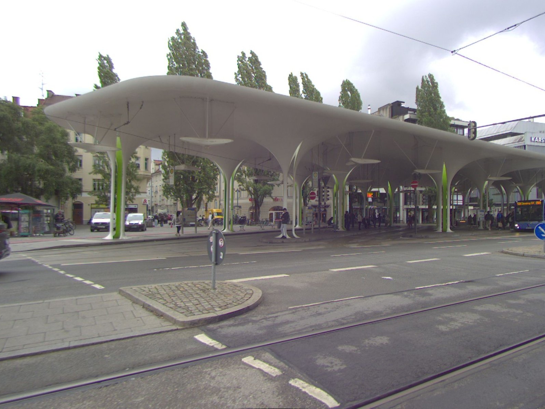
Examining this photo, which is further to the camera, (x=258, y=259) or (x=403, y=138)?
(x=403, y=138)

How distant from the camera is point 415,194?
26.1 metres

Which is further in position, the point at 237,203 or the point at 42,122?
the point at 237,203

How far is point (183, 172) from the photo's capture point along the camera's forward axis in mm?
47655

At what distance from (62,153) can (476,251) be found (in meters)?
43.7

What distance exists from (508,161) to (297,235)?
25787 millimetres

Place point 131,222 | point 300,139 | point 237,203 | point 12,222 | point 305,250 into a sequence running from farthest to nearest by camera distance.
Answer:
point 237,203 → point 131,222 → point 300,139 → point 305,250 → point 12,222

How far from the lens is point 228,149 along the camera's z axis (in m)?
27.3

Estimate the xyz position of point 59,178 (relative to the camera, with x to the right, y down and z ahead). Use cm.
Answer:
(-2618, -311, 4141)

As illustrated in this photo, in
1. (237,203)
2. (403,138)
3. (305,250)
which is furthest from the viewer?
(237,203)

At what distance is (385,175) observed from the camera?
43.8 metres

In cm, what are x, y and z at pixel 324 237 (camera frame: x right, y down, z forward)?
(333, 199, 2128)

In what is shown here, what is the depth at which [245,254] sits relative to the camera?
11.7 m

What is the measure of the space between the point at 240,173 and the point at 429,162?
31.6m

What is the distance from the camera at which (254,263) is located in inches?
358

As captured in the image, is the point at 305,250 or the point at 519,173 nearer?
the point at 305,250

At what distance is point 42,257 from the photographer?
1066 cm

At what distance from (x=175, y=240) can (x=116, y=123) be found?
24.4 feet

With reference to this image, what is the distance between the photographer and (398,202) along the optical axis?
229 feet

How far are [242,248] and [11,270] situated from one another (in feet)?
24.6

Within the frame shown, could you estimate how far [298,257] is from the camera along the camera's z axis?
34.3 ft

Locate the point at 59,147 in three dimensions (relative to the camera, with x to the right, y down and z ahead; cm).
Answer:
(-2511, -648, 3989)

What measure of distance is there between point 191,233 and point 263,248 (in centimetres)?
982
